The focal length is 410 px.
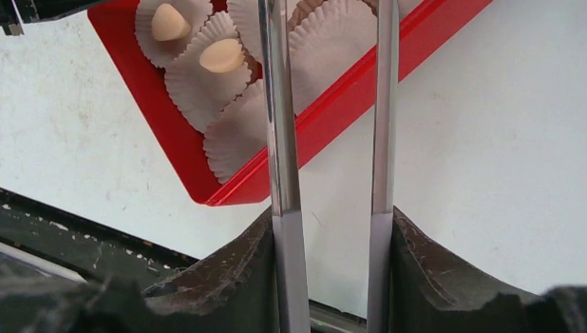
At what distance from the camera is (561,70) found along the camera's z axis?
0.923 feet

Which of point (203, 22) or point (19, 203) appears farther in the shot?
point (19, 203)

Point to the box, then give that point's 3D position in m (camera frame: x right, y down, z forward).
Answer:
(356, 96), at (0.042, -0.046, 0.269)

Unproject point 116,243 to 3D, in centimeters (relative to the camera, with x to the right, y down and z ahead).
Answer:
(-18.5, 8.1, 45.2)

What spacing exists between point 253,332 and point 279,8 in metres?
0.085

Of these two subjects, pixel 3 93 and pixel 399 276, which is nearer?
pixel 399 276

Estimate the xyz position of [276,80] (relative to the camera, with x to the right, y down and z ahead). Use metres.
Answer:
(-0.004, -0.024, 0.116)

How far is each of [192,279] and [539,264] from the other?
1.041 feet

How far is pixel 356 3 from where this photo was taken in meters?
0.291

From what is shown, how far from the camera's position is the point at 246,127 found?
12.35 inches

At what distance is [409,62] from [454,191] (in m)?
0.115

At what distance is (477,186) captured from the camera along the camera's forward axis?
0.316 metres

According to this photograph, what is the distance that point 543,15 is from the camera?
27.9cm

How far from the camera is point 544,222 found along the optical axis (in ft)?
0.993

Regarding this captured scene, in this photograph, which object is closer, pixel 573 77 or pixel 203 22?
pixel 573 77

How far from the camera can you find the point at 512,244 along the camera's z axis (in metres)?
0.314

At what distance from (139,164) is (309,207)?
0.181 metres

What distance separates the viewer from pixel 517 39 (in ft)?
0.946
